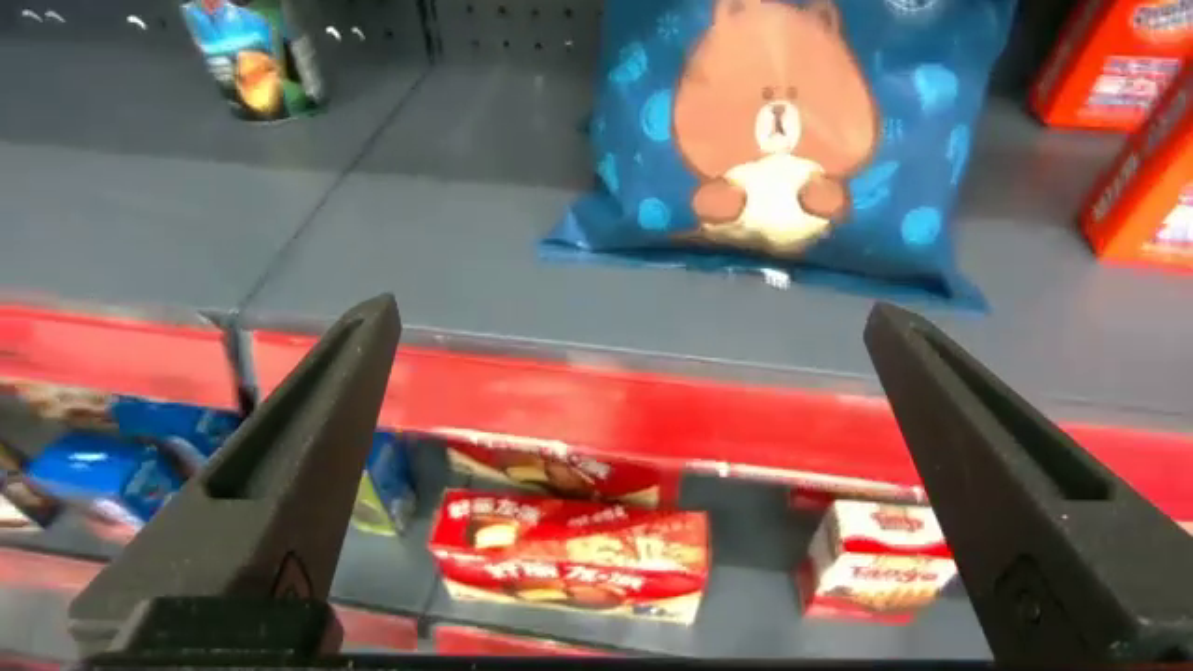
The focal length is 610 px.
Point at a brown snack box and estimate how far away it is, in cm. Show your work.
Position in the image: (532, 550)
Edges: (431, 540), (707, 569)
Apparent span = √((707 − 431)² + (569 − 540)²) = 278 px
True span ≈ 23.5 cm
Depth = focal length × true span ÷ apparent span = 610 × 23.5 ÷ 278 = 51.6 cm
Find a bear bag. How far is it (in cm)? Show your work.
Position in the image: (789, 109)
Edges: (593, 110), (968, 150)
Apparent span = √((968 − 593)² + (150 − 110)²) = 377 px
True span ≈ 15.6 cm
Depth = focal length × true span ÷ apparent span = 610 × 15.6 ÷ 377 = 25.2 cm
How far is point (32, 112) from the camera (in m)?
0.424
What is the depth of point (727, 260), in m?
0.287
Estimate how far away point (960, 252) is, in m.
0.300
